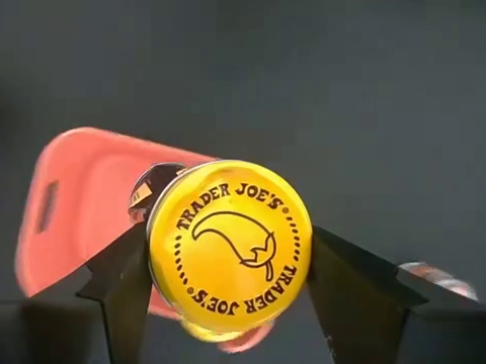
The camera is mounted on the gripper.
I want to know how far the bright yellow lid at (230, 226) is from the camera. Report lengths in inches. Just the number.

3.6

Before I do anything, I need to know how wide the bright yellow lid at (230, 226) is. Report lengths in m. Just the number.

0.046

